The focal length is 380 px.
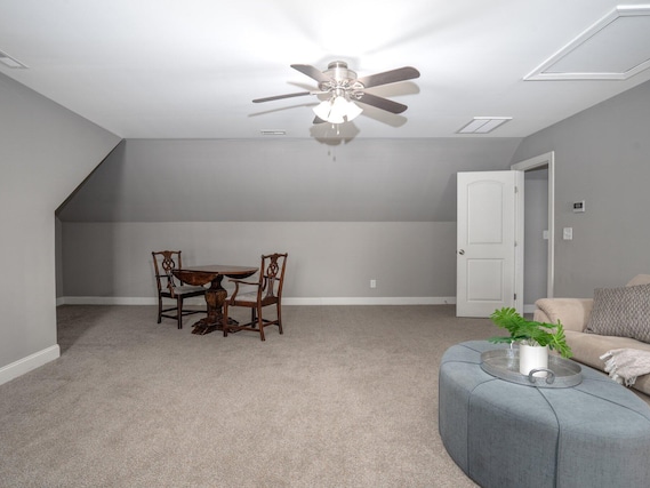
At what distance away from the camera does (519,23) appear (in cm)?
219

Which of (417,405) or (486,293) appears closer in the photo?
(417,405)

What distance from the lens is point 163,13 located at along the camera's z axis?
201 cm

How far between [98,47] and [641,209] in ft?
13.5

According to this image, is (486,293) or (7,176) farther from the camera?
(486,293)

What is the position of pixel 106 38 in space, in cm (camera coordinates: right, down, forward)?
(-131, -123, 225)

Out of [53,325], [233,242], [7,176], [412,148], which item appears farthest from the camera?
[233,242]

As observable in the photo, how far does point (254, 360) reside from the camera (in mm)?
3420

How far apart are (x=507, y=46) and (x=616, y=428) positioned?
7.09ft

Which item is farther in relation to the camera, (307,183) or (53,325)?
(307,183)

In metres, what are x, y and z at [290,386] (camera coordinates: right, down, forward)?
(-0.26, 1.07, 2.85)

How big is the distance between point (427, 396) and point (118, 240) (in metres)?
5.18

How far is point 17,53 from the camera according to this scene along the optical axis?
7.91 feet

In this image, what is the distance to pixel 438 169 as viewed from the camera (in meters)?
5.29

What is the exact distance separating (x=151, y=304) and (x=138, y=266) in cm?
62

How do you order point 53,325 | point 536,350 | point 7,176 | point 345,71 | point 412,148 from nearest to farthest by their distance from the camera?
1. point 536,350
2. point 345,71
3. point 7,176
4. point 53,325
5. point 412,148

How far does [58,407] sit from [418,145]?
4539mm

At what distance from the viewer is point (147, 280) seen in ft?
19.1

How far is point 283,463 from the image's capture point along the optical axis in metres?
1.91

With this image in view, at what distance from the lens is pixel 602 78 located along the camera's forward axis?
296cm

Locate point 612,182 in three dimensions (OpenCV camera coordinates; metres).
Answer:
(2.47, -0.53, 3.40)

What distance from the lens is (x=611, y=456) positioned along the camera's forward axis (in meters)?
1.46

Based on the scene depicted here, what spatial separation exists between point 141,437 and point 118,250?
4.45m
